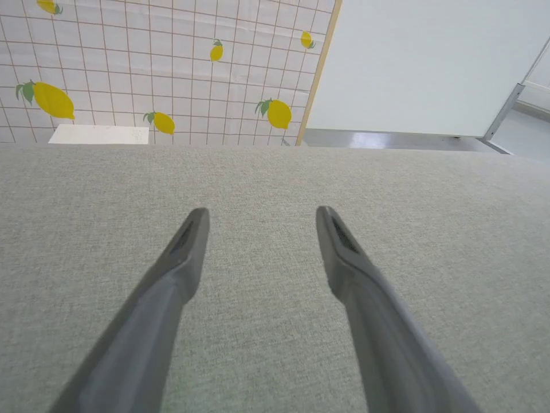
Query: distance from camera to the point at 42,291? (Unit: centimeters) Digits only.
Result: 13.7
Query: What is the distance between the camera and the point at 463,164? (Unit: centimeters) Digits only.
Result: 41.1
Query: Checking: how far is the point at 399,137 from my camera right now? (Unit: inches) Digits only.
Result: 52.1
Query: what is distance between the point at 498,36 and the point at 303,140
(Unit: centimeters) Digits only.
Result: 87.5
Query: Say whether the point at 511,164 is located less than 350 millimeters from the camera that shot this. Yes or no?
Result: No
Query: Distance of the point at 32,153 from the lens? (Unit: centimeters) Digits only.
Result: 23.3
